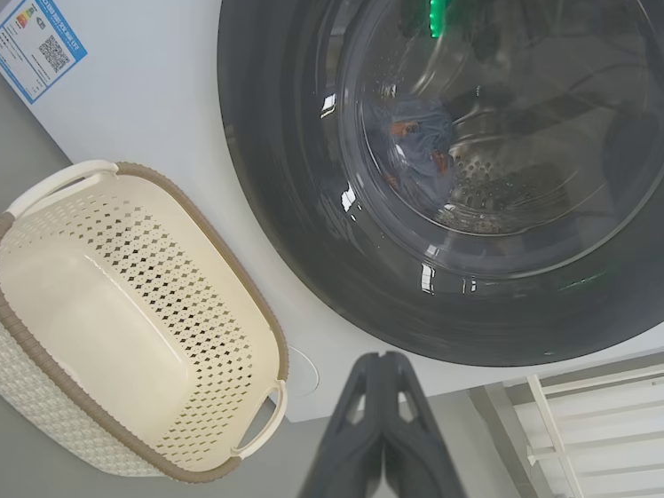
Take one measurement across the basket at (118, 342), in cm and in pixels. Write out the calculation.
Physical span ≈ 23.9 cm
Opposite edges: (36, 425), (221, 240)
Apparent span = sqrt((221 - 36)^2 + (425 - 240)^2) = 262 px
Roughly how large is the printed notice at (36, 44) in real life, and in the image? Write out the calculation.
Physical span ≈ 7.1 cm
Opposite edges: (11, 13), (61, 76)
Apparent span = sqrt((61 - 11)^2 + (76 - 13)^2) = 80 px
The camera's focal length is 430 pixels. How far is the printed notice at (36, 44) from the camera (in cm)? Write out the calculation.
Distance from the camera = focal length * physical span / apparent span = 430 * 7.1 / 80 = 38.2 cm
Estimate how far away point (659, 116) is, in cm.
35.4
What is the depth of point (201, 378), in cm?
53.6
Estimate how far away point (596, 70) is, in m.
0.371
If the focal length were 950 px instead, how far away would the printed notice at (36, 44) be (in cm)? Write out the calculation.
Distance from the camera = focal length * physical span / apparent span = 950 * 7.1 / 80 = 84.3 cm
